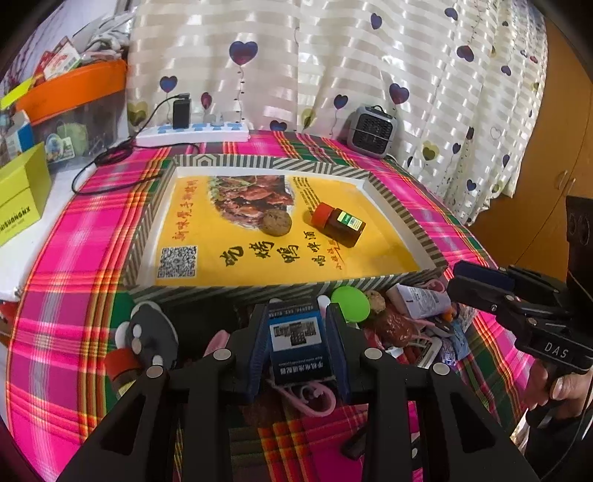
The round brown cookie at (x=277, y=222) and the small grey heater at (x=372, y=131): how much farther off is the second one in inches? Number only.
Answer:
11.4
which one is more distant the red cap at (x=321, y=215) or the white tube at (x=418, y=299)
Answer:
red cap
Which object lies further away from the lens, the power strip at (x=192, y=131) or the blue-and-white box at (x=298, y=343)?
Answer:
power strip
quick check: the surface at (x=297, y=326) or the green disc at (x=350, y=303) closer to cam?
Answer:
surface at (x=297, y=326)
